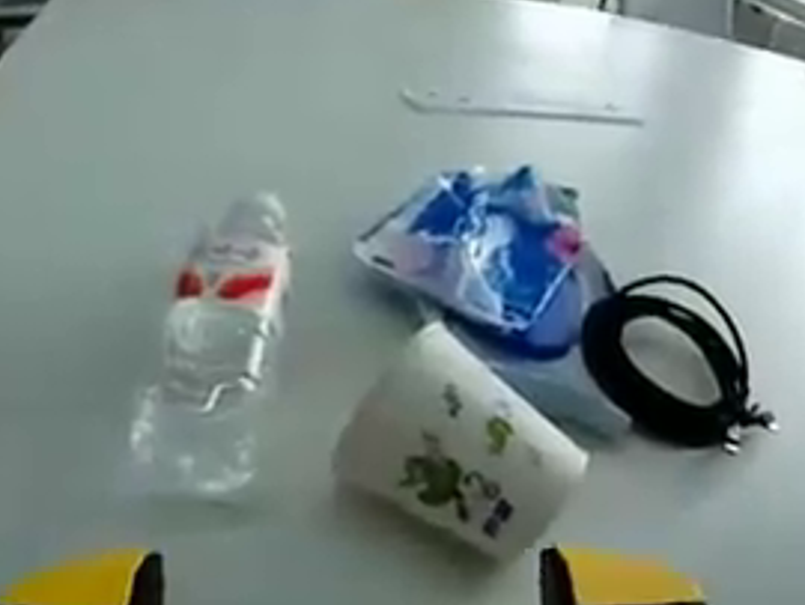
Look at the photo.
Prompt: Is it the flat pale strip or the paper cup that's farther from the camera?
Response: the flat pale strip

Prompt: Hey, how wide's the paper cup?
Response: 5.8 cm

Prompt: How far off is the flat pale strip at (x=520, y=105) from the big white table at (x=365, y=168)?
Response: 24.8 cm

